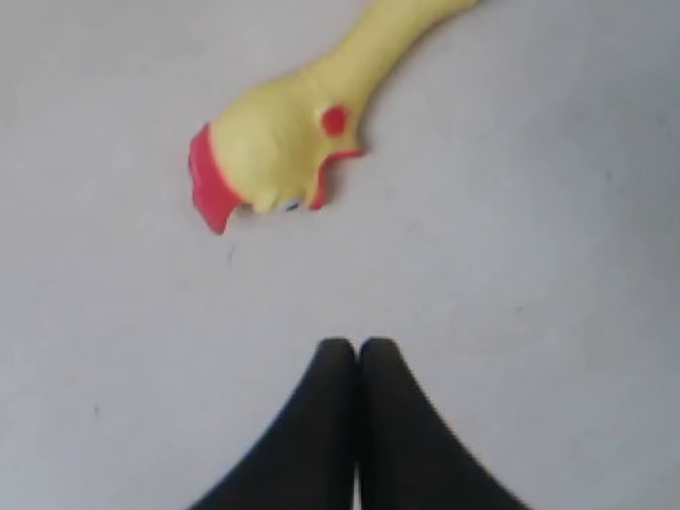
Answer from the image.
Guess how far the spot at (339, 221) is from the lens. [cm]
30.7 centimeters, roughly.
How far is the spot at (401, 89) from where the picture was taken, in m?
I'd estimate 0.315 meters.
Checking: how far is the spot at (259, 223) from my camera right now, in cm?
Estimated at 30.3 centimeters.
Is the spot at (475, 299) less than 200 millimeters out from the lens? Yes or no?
No
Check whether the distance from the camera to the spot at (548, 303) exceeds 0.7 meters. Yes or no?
No
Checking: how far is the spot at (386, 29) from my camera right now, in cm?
Maybe 29.2 centimeters.
